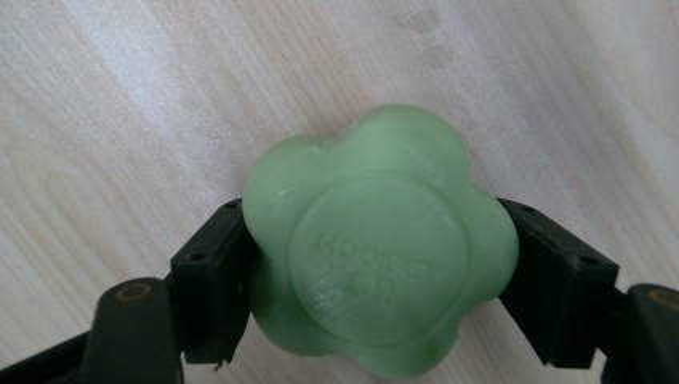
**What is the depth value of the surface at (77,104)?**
It's roughly 0.100 m from the lens.

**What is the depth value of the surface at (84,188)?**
It's roughly 0.105 m from the lens.

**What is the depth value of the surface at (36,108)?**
It's roughly 0.100 m from the lens.

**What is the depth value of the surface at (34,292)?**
It's roughly 0.112 m from the lens.

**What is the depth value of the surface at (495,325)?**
It's roughly 0.115 m from the lens.

